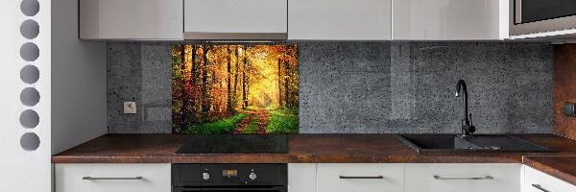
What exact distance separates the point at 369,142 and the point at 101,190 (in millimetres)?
1252

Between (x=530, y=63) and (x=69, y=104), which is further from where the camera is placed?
(x=530, y=63)

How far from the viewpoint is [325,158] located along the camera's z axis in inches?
95.1

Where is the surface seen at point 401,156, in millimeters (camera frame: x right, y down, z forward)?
(476, 251, 2418)

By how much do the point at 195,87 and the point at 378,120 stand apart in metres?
1.02

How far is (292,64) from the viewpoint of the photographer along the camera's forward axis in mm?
3137

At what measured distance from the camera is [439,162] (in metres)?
2.41

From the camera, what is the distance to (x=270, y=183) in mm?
2428

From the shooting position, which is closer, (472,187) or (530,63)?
(472,187)

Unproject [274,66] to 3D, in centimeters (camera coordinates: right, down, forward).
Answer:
(-8, -16, 314)

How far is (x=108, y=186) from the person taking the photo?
8.01 ft

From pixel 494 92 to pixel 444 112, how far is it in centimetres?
30

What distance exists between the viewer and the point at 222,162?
94.9 inches

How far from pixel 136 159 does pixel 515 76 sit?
6.67 ft

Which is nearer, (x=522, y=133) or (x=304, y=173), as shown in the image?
(x=304, y=173)

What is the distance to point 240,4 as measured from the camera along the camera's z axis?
2725 millimetres

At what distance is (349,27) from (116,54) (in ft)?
4.22

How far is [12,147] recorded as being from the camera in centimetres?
245

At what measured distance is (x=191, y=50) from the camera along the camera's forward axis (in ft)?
10.3

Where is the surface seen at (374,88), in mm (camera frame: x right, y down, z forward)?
(474, -39, 3150)

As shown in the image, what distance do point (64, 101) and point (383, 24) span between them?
1.50 meters
